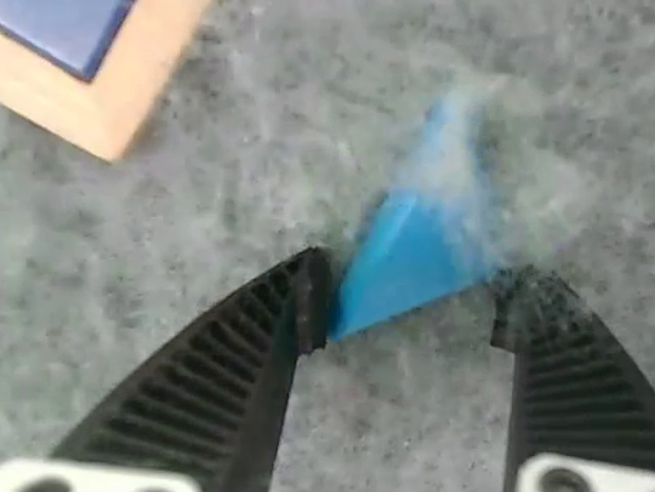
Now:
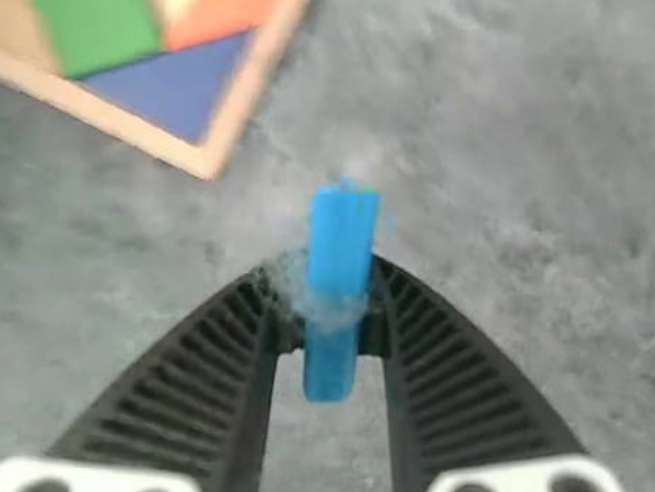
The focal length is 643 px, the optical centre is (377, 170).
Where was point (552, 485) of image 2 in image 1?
on the gripper
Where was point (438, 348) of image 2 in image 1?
on the gripper
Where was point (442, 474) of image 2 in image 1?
on the gripper
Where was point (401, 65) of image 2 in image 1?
out of view
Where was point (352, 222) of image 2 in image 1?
moved
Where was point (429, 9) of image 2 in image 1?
out of view
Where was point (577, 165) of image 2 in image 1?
out of view
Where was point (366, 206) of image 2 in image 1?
moved
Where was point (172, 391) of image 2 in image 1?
on the gripper
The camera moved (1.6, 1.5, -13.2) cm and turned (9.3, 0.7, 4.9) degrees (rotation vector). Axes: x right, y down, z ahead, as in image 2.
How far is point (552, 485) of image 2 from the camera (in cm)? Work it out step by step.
Same point in image 1: it moves with the camera, so can't triangulate
Depth ≈ 7.5 cm
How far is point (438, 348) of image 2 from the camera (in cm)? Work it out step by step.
Same point in image 1: it moves with the camera, so can't triangulate
Depth ≈ 10.3 cm
